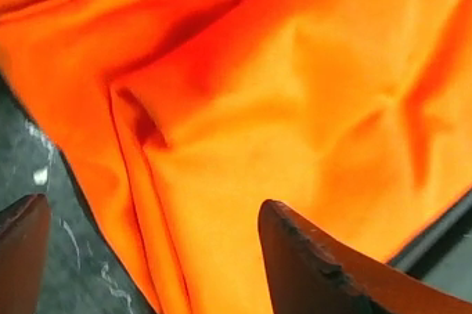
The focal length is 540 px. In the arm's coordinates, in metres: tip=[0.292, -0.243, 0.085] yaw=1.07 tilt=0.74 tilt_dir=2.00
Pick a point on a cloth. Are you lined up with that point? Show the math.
Cloth: pixel (299, 40)
Where the gripper would land if it went straight down: (83, 161)
Gap right in the image: about 0.077 m
Gap up in the image: about 0.042 m
Image right, in the arm's axes = (cos(yaw), sin(yaw)) = (cos(1.07), sin(1.07)) = (0.480, 0.877)
Image up, in the arm's axes = (-sin(yaw), cos(yaw)) = (-0.877, 0.480)
Move = gap right * image right + gap up * image up = 0.077 * (0.480, 0.877) + 0.042 * (-0.877, 0.480) = (0.000, 0.088) m
Target = tip + move = (0.292, -0.243) + (0.000, 0.088) = (0.292, -0.155) m
Distance to move = sqrt(0.000^2 + 0.088^2) = 0.088 m
Lined up (within 0.02 m)? 0.088 >= 0.02, so no
